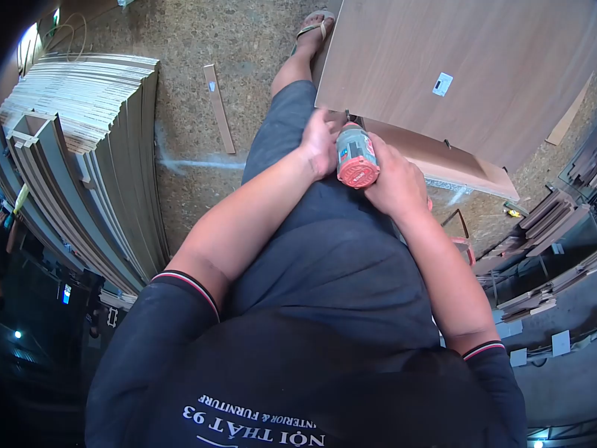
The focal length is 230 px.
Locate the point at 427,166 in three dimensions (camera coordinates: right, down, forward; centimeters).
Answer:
(35.6, -16.2, 55.7)

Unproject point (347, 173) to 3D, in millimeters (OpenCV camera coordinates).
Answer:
(66, -69, 304)

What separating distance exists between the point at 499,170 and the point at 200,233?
3.146 ft

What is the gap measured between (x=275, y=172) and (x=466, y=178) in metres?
0.577

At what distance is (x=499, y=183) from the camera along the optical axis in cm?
56.7

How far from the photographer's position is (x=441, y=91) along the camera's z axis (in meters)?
0.332

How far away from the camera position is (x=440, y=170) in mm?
551

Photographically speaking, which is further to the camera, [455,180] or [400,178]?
[455,180]

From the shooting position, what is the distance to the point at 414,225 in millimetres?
295

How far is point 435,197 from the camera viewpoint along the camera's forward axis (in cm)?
138.1

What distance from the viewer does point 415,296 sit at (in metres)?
0.238

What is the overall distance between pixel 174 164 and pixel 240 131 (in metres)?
0.540

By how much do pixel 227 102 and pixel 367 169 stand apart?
911 millimetres

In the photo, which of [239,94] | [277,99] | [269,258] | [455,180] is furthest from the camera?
[239,94]

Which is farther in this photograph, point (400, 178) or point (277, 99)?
point (277, 99)

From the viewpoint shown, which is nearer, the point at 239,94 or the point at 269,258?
the point at 269,258

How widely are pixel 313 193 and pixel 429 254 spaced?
20.6cm

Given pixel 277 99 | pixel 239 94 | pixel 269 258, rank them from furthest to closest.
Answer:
pixel 239 94, pixel 277 99, pixel 269 258

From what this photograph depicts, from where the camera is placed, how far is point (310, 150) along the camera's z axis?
0.343 meters

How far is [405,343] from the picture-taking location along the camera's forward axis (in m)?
0.191

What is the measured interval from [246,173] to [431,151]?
567 mm

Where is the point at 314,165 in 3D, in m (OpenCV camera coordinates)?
(0.025, -0.090, 0.350)

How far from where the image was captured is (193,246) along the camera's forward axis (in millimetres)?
256
